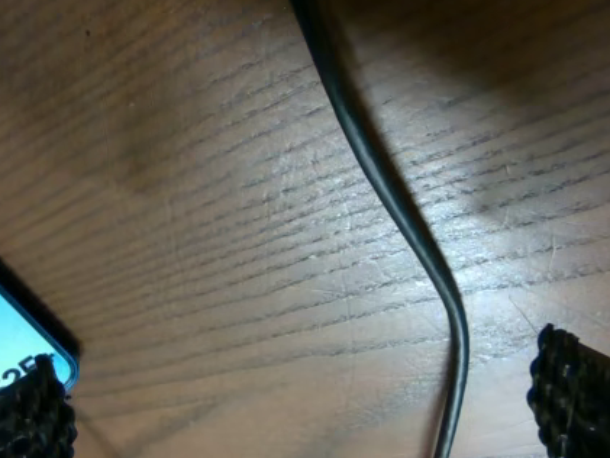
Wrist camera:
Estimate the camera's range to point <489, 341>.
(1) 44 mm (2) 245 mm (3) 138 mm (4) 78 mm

(3) 138 mm

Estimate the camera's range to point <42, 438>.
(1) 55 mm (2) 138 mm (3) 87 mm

(3) 87 mm

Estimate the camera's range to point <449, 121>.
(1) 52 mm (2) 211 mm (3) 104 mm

(3) 104 mm

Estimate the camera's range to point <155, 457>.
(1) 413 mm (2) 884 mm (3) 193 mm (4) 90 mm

(3) 193 mm

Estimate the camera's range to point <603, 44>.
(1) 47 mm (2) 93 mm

(2) 93 mm

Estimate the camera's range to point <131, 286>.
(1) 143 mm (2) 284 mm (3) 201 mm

(1) 143 mm

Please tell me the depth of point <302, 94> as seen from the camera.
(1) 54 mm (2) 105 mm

(2) 105 mm

